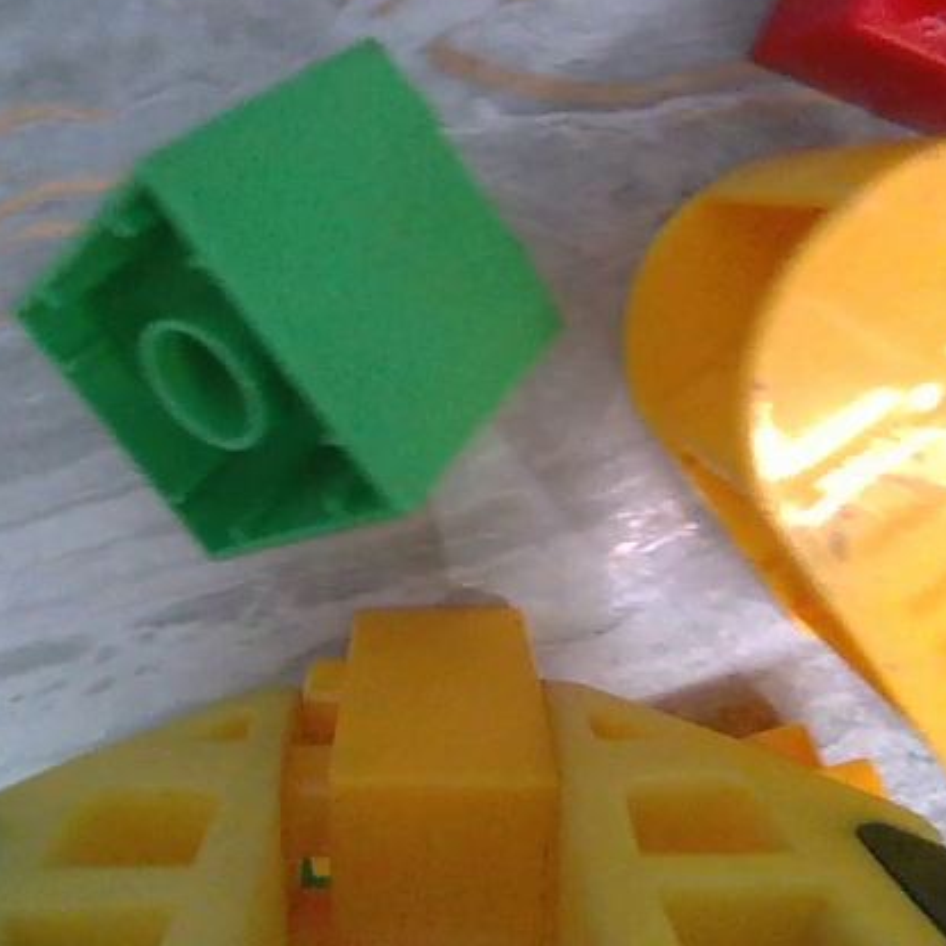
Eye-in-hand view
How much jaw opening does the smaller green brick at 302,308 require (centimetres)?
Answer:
Close to 4.1cm.
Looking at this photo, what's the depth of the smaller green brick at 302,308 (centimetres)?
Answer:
6.5cm, roughly.
